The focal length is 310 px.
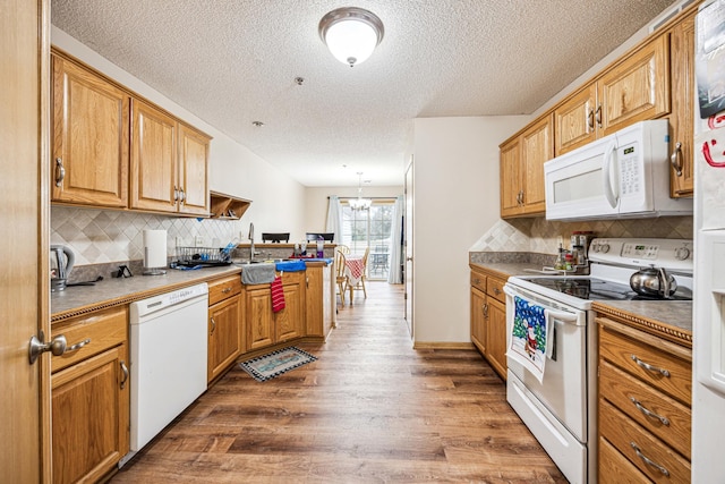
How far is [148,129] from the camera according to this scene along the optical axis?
205 centimetres

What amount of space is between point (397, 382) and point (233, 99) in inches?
110

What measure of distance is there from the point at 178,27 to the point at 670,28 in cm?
250

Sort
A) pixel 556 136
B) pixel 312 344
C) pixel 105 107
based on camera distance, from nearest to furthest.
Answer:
pixel 105 107, pixel 556 136, pixel 312 344

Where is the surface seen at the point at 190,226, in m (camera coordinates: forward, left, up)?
(3.08, 1.73, 0.16)

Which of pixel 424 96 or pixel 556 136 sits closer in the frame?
pixel 556 136

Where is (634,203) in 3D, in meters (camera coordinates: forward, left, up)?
(1.43, -1.28, 0.18)

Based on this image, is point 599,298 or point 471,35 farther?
point 471,35

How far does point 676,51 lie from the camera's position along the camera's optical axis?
1319 mm

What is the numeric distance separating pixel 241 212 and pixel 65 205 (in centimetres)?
237

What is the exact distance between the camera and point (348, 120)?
324 cm

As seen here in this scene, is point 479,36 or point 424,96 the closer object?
point 479,36

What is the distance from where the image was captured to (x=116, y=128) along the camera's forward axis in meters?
1.82

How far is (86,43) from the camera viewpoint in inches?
76.4

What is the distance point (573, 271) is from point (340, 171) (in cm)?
439

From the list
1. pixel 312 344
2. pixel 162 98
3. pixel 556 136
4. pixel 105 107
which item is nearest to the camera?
pixel 105 107

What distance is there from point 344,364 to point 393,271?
4.67m

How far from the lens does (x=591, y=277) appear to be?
2.11 meters

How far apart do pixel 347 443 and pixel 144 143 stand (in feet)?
7.41

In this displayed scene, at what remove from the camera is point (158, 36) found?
1878 mm

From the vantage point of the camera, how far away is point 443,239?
317 centimetres

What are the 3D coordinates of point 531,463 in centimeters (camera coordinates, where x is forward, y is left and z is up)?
(156, -87, -113)

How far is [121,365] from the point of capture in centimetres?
147
